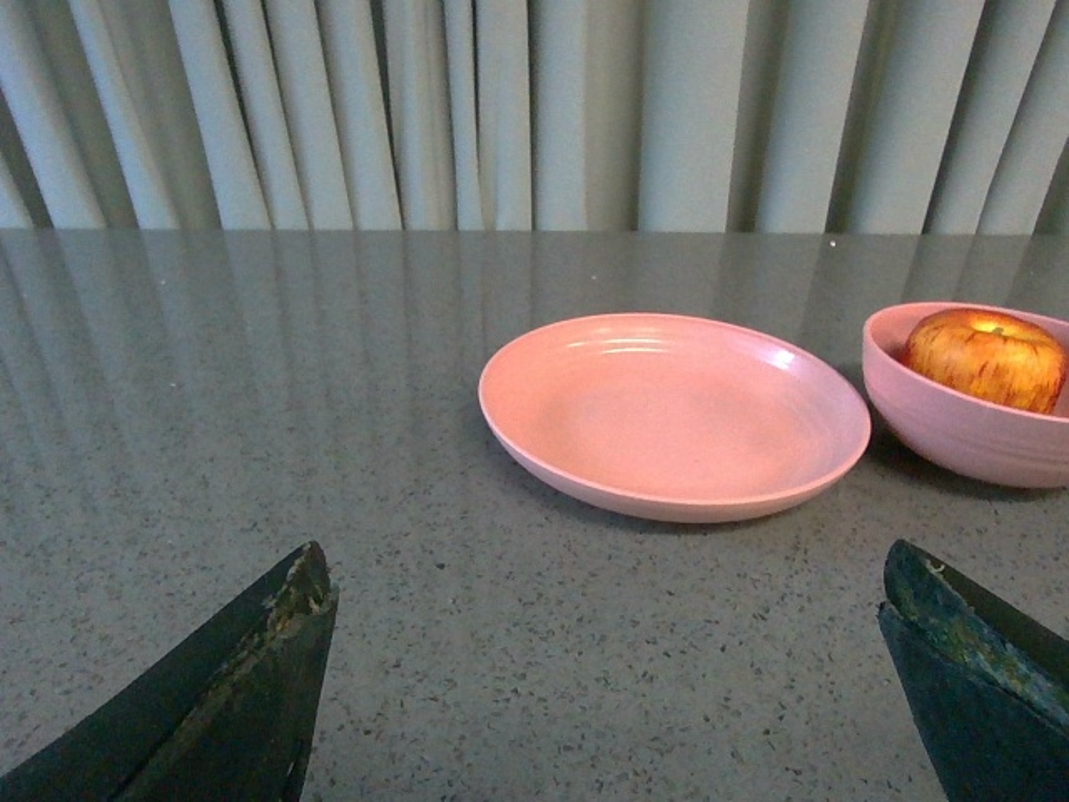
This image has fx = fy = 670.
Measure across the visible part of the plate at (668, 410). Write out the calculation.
Real size ≈ 18.1 cm
Edges: (479, 394), (867, 442)
Apparent size = √((867 − 479)² + (442 − 394)²) = 391 px
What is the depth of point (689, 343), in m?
0.417
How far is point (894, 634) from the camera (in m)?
0.096
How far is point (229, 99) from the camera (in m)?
0.646
